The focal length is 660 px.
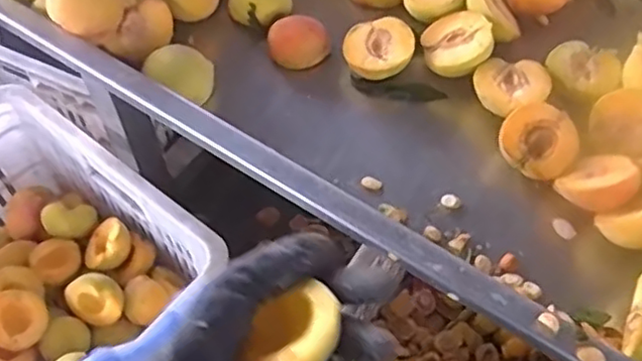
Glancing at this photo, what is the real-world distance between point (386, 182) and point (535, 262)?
0.129m

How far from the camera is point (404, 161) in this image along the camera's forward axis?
54.0cm

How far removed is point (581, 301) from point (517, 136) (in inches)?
5.17

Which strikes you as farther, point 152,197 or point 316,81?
point 152,197

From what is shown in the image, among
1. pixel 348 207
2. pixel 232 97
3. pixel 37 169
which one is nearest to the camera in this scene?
pixel 348 207

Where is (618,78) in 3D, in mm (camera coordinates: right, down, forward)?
(249, -86, 550)

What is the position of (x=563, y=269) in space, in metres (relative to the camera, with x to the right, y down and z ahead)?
(0.181, 0.067, 0.491)

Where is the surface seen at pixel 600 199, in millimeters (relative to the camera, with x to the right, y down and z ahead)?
(205, 14, 482)

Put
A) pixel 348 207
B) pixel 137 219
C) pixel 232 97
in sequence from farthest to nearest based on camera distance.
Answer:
pixel 137 219
pixel 232 97
pixel 348 207

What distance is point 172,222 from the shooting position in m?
0.657

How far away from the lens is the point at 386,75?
0.565m

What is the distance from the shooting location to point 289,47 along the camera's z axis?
0.573 m

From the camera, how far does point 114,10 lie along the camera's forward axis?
0.535m

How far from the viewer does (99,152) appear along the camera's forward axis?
2.282 feet

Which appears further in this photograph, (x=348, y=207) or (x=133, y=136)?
(x=133, y=136)

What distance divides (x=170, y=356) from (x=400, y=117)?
331 millimetres

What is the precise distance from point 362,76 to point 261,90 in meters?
0.089

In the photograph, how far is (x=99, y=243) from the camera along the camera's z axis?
0.738m

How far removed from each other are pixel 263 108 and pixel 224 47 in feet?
0.309

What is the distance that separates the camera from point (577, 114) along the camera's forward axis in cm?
52.5

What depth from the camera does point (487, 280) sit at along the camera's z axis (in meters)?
0.426

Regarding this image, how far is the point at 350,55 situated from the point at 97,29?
0.692 feet
